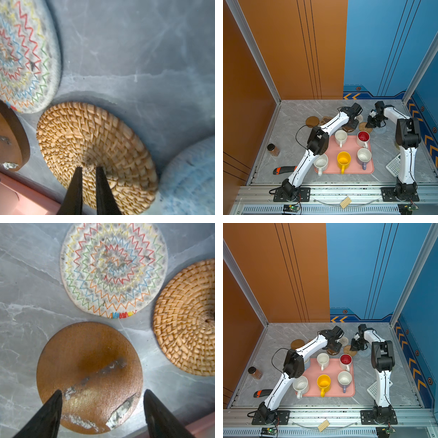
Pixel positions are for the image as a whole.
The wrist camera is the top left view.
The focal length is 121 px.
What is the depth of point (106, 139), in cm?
8.0
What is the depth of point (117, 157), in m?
0.081
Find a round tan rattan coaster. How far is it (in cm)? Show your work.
Pixel: (81, 130)
Opposite edges: (43, 113), (152, 202)
Size in pixels = sqrt((152 - 43)^2 + (202 - 113)^2) = 141 px
Physical size: about 10.0 cm
Distance from the camera = focal length * physical size / size in pixels = 121 * 10.0 / 141 = 8.6 cm
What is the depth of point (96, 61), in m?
0.072
